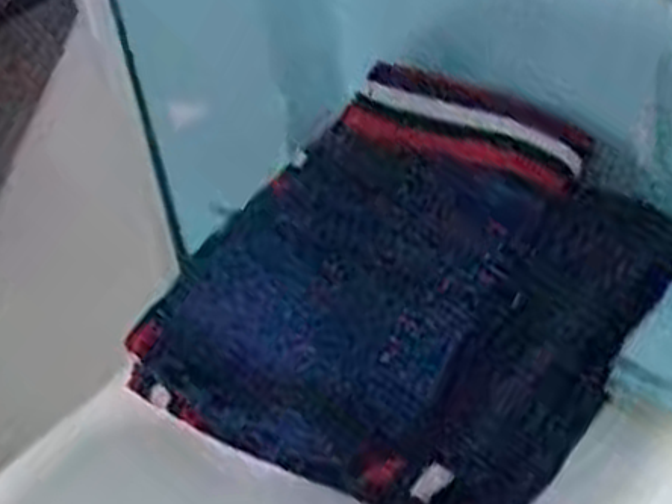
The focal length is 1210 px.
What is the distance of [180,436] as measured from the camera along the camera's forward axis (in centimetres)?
79.5

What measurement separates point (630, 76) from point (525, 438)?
0.235 meters

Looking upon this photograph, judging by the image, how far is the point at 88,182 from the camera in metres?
1.474

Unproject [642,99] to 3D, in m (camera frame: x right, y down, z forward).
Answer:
(0.193, -0.096, 0.751)

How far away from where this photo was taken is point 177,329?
0.803 meters

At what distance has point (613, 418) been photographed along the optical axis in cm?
74.3

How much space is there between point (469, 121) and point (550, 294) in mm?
129

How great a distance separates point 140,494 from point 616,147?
37.4 centimetres

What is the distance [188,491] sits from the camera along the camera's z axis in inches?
30.99

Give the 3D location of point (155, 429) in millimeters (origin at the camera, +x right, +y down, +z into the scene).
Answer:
(-115, 113, 784)

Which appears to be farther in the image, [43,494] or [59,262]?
[59,262]

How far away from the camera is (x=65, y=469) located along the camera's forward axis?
760 mm

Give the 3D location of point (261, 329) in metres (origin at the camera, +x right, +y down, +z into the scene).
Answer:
(-0.049, 0.051, 0.809)

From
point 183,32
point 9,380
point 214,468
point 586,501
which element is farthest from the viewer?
point 9,380

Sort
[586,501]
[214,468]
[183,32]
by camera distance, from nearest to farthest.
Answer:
[586,501], [214,468], [183,32]

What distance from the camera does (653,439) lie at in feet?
2.436

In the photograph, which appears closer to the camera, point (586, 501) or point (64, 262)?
point (586, 501)

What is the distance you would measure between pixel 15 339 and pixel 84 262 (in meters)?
0.122

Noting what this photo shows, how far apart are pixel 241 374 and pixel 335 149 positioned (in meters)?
0.166

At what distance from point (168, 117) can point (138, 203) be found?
0.592 meters

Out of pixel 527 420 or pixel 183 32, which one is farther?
pixel 183 32

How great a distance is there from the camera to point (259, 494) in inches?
31.73

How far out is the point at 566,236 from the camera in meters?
0.776
